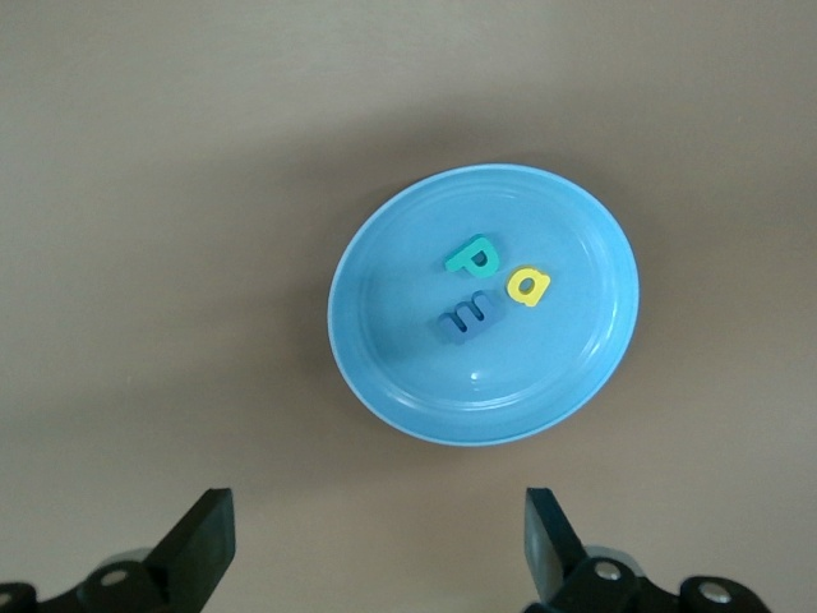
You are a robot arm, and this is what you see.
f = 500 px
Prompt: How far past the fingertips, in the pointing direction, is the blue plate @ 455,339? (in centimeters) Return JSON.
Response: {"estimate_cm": 17.4}

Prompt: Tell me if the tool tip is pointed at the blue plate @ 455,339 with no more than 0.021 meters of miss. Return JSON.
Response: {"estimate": false}

